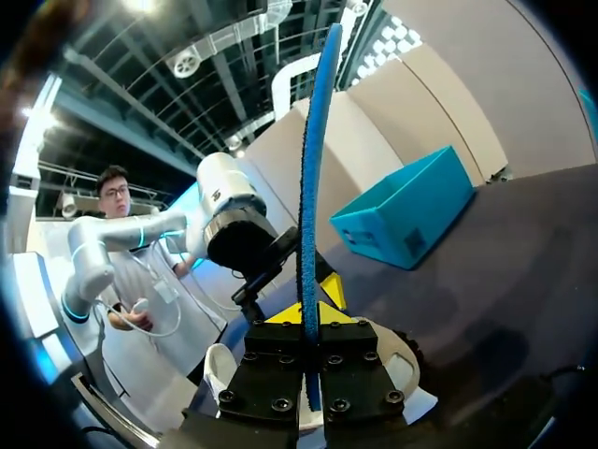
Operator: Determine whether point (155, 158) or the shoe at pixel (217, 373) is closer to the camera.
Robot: The shoe at pixel (217, 373) is the nearer one.
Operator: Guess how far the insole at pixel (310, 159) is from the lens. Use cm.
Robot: About 7.2 centimeters from the camera.
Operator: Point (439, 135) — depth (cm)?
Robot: The depth is 162.5 centimeters.
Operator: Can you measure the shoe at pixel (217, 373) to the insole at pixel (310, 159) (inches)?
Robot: 6.1 inches or so.
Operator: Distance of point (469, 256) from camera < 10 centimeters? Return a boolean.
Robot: false
